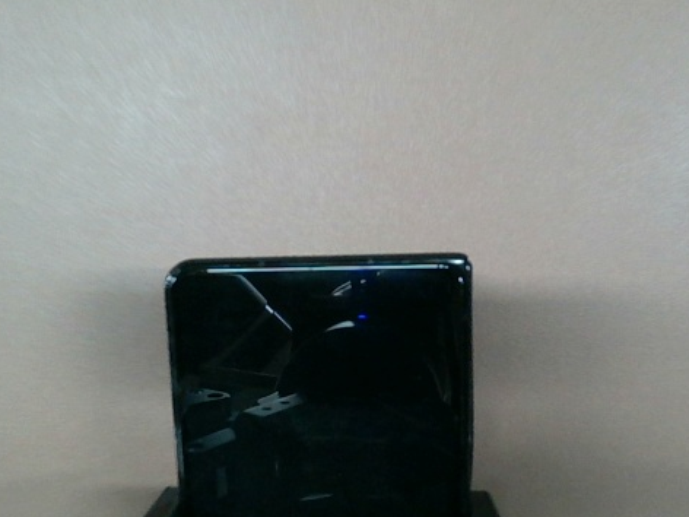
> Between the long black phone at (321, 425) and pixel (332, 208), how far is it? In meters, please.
Roughly 0.07 metres in a straight line.
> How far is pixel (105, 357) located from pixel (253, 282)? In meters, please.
roughly 0.07 metres
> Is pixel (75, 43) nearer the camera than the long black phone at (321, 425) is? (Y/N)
N
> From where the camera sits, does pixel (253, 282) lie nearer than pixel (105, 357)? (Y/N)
Y
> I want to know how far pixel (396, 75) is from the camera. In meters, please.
Its depth is about 0.17 metres.
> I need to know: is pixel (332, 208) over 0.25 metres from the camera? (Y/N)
N
